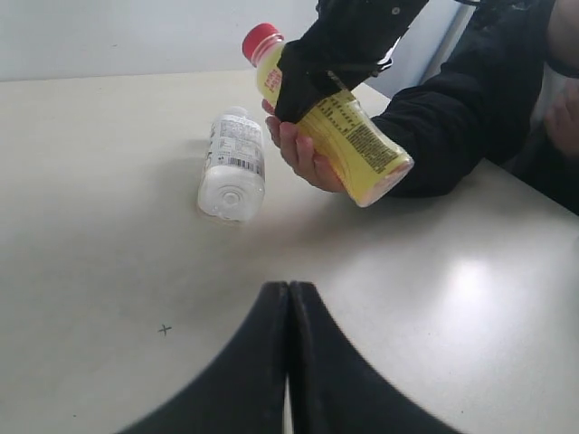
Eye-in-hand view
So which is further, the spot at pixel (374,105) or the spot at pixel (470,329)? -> The spot at pixel (374,105), by depth.
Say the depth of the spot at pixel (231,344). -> Its depth is about 8.4 centimeters.
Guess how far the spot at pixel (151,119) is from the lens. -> 56.7 centimeters.
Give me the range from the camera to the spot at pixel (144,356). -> Somewhere near 31.2 centimeters.
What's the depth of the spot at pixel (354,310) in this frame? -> Its depth is about 41.2 centimeters.
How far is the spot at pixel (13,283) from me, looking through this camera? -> About 32.4 centimeters.
